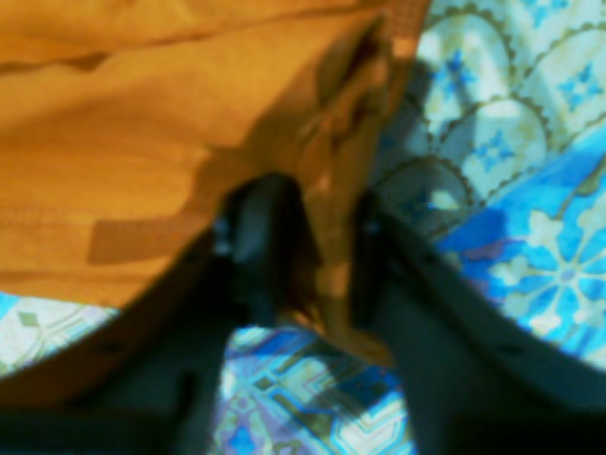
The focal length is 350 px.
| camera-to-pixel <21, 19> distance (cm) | 9.3 |
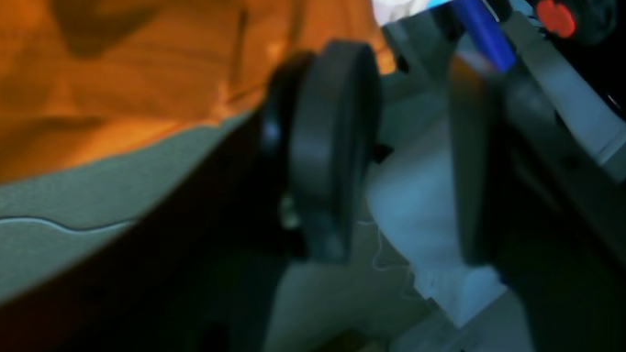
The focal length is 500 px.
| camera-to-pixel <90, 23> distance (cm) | 14.0 |
